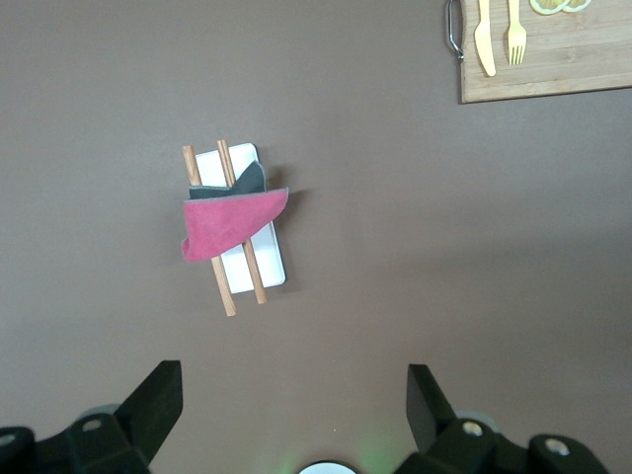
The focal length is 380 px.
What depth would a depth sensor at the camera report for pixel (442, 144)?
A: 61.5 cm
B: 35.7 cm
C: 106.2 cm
A
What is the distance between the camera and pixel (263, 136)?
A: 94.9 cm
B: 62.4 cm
B
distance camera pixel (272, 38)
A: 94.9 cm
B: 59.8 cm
B
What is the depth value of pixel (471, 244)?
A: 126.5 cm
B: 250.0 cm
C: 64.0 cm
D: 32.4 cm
C
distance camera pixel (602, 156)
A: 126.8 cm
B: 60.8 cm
B
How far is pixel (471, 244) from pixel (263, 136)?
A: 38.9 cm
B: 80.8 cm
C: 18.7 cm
A
